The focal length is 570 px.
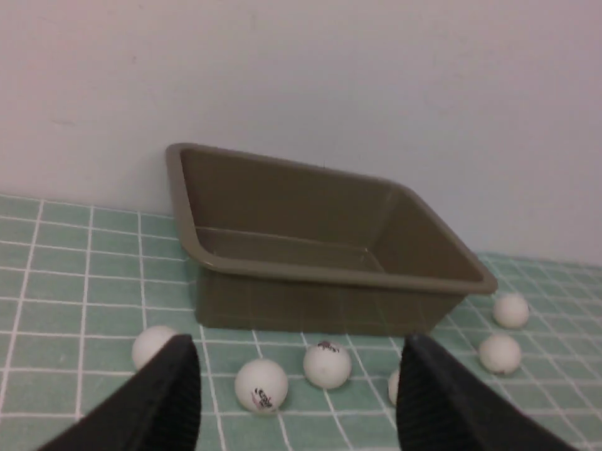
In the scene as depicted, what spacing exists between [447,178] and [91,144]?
16.52 inches

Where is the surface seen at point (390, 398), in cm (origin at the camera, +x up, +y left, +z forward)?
(-14.5, -7.5, 47.5)

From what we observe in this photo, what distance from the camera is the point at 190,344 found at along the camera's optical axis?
0.109 metres

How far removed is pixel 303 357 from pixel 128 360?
0.497ft

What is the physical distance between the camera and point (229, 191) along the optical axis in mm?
605

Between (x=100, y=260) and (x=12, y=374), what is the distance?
0.518 ft

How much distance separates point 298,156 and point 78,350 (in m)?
0.318

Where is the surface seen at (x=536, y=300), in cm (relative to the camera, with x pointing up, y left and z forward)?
(-9.8, -30.8, 74.9)

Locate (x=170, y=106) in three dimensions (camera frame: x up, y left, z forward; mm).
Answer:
(119, 130, 566)

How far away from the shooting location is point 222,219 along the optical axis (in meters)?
0.619

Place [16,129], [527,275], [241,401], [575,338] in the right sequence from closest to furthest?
[241,401]
[16,129]
[575,338]
[527,275]

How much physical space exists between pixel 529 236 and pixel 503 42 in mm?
302

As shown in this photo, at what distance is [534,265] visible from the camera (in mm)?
847

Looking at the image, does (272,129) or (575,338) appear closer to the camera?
(272,129)

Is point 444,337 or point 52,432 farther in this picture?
point 444,337

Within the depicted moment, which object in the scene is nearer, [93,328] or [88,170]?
[93,328]

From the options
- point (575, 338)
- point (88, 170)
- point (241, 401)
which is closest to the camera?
point (241, 401)

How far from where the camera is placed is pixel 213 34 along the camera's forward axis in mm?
538

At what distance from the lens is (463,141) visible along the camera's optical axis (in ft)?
2.257

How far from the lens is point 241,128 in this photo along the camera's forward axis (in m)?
0.599

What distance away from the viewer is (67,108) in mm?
540

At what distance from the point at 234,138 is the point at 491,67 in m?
0.299

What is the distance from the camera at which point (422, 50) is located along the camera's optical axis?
0.607 m
